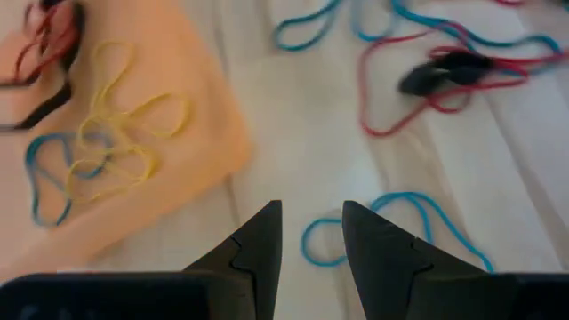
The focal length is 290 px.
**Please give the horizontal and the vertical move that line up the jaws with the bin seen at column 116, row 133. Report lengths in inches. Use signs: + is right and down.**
(-5.7, +0.0)

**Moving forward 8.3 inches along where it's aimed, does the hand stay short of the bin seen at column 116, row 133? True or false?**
false

